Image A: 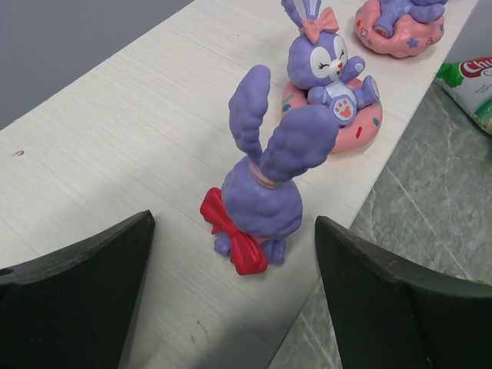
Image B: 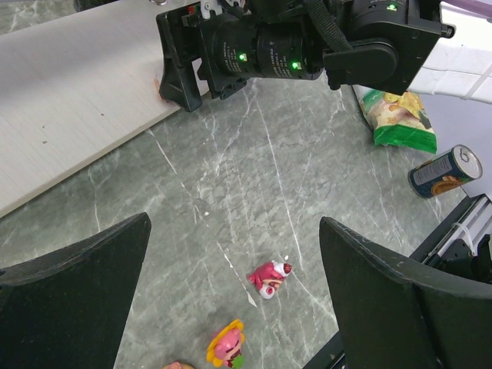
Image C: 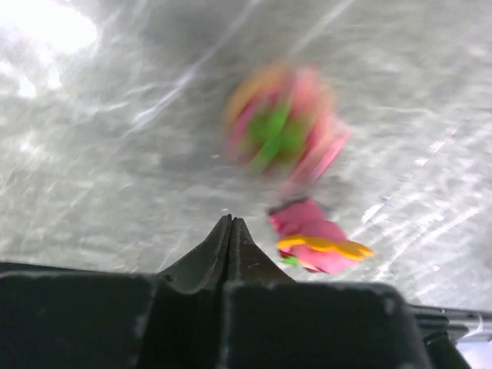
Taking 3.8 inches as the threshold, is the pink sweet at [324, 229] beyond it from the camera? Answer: yes
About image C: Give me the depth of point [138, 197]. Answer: 7.1 inches
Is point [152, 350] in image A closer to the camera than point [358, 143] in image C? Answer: yes
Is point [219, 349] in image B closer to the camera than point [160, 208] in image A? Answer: no
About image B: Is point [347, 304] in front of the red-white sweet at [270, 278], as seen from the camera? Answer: yes
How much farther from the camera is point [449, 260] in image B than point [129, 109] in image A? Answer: 15.3 inches
